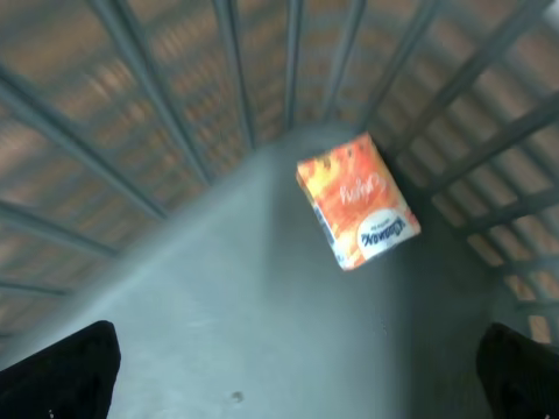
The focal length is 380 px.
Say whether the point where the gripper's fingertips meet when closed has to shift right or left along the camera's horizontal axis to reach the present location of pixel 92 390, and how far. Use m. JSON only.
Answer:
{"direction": "left", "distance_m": 0.046}

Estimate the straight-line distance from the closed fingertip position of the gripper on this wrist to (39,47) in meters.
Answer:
0.10

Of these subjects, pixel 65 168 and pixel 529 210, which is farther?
pixel 529 210

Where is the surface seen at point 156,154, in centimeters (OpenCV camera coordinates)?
(-5.7, -2.6, 17.8)

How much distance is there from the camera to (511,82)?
0.16m

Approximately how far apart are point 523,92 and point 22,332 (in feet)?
0.96

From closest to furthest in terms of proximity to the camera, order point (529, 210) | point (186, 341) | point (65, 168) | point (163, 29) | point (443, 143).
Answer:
point (163, 29) < point (65, 168) < point (529, 210) < point (443, 143) < point (186, 341)

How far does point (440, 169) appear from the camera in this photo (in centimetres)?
22.8

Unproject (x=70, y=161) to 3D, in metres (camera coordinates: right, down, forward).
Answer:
(-0.077, -0.018, 0.143)

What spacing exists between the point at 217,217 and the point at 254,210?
0.99 inches

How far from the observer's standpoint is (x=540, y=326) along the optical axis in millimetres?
230

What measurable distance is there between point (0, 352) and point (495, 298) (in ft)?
1.03

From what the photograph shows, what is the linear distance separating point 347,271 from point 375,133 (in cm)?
9.6

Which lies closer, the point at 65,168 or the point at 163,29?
the point at 163,29

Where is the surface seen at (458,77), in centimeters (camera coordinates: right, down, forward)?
(8.5, -6.3, 17.5)

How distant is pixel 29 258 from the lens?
176mm

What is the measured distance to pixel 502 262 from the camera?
9.19 inches

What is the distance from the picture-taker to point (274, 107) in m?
0.22

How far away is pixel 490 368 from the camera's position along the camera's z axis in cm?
8.7

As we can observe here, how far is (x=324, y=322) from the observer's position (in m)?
0.25

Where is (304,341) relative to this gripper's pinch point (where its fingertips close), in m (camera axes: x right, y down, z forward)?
(0.013, 0.051, 0.148)

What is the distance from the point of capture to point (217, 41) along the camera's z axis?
14.4cm

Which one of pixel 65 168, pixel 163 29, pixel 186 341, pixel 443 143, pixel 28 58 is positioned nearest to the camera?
pixel 28 58

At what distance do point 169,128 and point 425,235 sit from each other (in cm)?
18.5

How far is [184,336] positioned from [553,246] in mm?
218

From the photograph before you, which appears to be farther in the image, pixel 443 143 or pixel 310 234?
pixel 310 234

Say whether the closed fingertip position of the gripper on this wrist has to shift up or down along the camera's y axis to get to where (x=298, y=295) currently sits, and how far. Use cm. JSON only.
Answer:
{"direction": "down", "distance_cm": 2.2}
